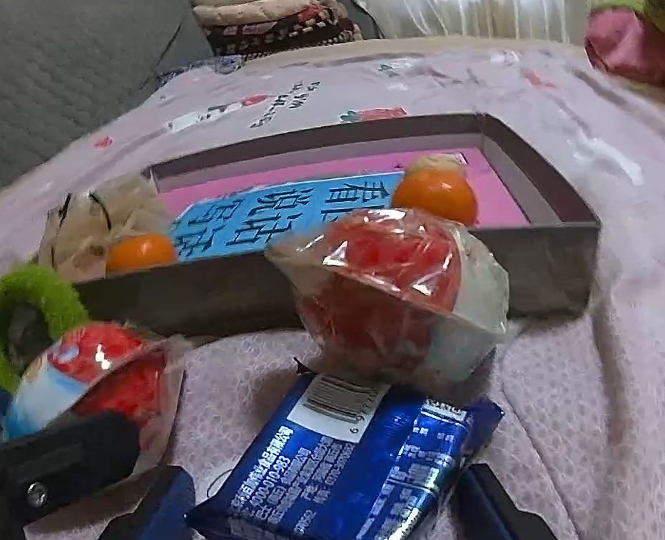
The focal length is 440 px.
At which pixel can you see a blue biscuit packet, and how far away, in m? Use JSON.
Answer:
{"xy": [354, 476], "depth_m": 0.093}

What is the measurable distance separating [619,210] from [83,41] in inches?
52.36

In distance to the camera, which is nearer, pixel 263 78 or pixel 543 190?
pixel 543 190

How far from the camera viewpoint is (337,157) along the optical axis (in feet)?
1.170

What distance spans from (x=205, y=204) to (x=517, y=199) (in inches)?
8.83

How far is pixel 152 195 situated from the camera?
0.250m

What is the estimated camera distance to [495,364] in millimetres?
141

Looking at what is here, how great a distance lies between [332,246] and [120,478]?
8.2 centimetres

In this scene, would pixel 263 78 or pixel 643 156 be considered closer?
pixel 643 156

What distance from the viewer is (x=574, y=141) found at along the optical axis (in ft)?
1.124

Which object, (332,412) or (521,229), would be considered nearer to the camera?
(332,412)

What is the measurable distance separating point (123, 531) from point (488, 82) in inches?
26.44

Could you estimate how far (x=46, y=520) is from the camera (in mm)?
113

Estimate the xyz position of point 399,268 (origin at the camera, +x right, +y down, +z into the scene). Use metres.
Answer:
(0.016, -0.001, 0.107)

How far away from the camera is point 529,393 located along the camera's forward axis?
5.05 inches

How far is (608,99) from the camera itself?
0.471 m

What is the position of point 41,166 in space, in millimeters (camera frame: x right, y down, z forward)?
(-596, -247, 755)

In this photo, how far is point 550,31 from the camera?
2268 mm
